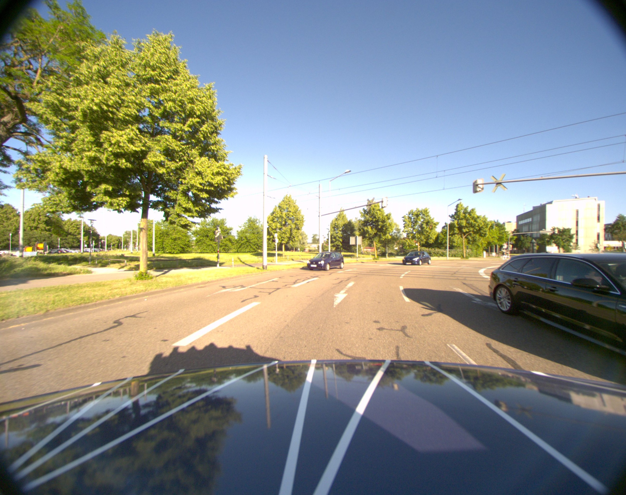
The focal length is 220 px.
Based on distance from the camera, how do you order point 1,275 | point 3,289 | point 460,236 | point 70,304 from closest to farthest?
point 70,304
point 3,289
point 1,275
point 460,236

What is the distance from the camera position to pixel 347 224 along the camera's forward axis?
126 feet

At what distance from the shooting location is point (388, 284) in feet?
33.8

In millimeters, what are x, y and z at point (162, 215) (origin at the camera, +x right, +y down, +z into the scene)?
(-7994, -1813, 11556)

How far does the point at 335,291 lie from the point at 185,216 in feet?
26.9

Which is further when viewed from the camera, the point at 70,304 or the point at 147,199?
the point at 147,199

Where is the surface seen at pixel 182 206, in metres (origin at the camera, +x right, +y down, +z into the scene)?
(-6.26, -2.07, 10.47)

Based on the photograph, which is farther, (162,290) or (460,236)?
(460,236)

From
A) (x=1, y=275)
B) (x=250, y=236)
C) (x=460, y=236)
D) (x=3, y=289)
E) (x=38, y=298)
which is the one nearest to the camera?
(x=38, y=298)

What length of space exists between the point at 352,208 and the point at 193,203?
14027mm

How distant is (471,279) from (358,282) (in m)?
6.46

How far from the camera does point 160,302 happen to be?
7.33m

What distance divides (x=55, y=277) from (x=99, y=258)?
14.6 meters

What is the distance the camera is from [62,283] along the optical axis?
1043 centimetres

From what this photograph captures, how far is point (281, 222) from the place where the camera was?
106 ft

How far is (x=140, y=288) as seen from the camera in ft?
29.2

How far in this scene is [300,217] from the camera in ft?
106

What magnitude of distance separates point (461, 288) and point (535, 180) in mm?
10563

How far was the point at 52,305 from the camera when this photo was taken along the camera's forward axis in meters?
6.41

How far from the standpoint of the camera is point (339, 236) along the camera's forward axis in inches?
1516

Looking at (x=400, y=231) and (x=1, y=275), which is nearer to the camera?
(x=1, y=275)

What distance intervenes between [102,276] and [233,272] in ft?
23.7

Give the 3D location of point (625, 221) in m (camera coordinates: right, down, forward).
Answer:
(75.26, -6.89, 53.09)
